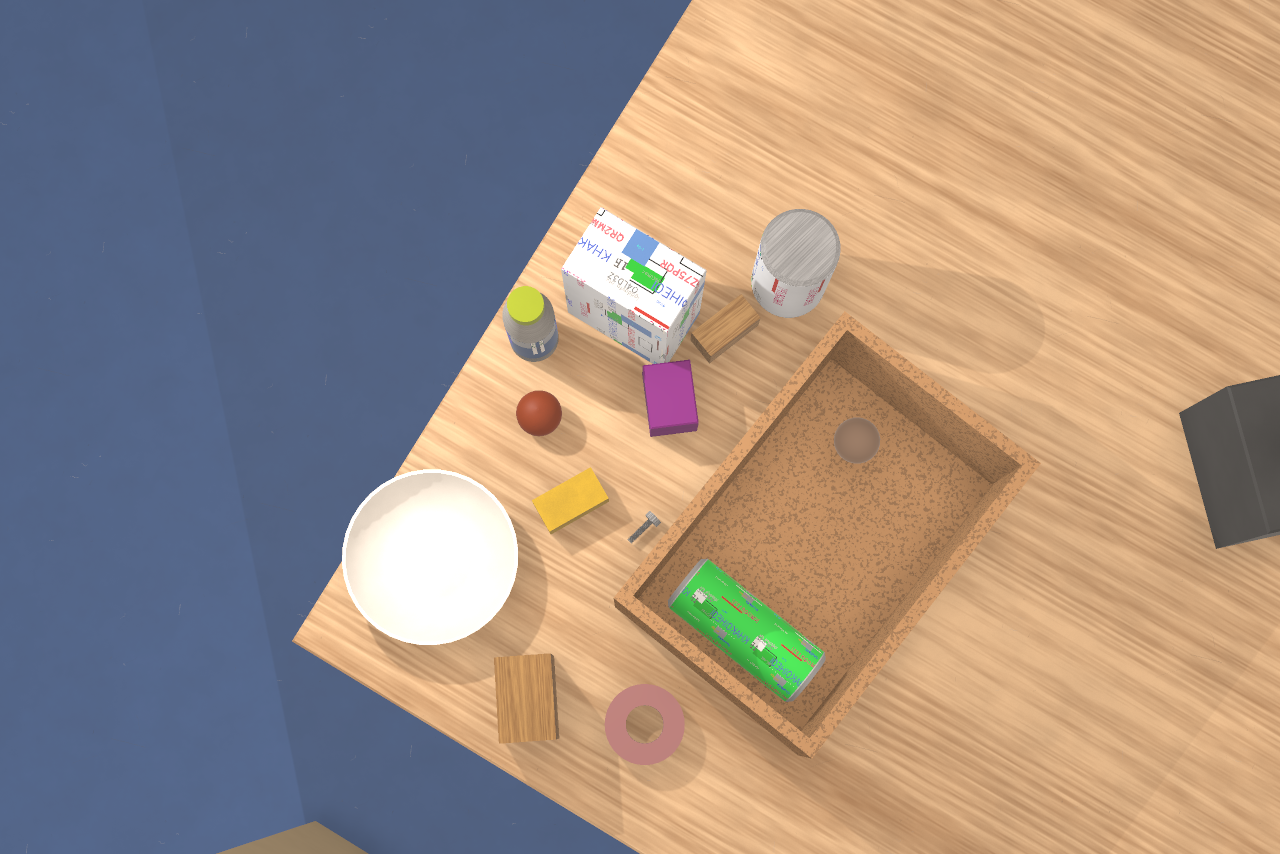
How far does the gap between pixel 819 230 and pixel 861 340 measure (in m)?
0.098

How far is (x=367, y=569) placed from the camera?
1.492 metres

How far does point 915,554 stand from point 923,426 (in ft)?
0.365

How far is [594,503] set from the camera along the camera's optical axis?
149.2 centimetres

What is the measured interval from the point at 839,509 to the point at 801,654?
14.2cm

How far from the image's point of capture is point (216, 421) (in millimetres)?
2422

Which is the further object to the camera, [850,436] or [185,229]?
[185,229]

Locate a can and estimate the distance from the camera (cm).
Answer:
[795,262], 142.7 cm

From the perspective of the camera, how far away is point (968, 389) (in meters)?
1.534

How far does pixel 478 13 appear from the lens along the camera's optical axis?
252.1 centimetres

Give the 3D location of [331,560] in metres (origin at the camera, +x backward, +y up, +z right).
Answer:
(-2.391, -0.183, -0.423)

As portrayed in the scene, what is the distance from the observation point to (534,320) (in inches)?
55.69

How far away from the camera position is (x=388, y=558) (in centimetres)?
150.4

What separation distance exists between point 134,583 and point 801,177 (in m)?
1.250

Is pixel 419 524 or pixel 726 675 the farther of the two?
pixel 419 524

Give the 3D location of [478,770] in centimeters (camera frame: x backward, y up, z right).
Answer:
(-234.5, -46.2, -21.7)

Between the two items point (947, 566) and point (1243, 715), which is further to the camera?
point (1243, 715)

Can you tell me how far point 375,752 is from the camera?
234.9 centimetres
